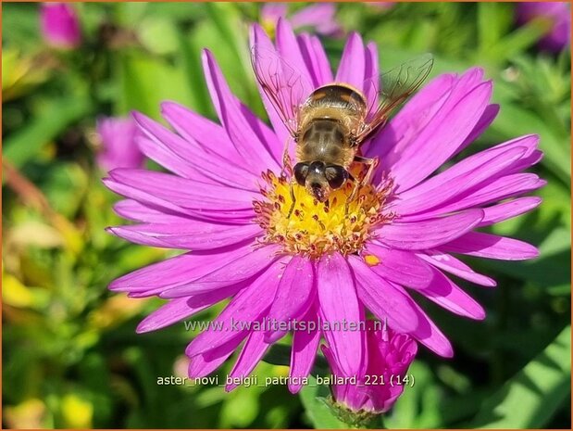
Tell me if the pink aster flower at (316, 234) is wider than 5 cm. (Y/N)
N

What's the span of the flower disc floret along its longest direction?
around 1.2 cm

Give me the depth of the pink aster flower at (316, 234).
10.3 cm or so.

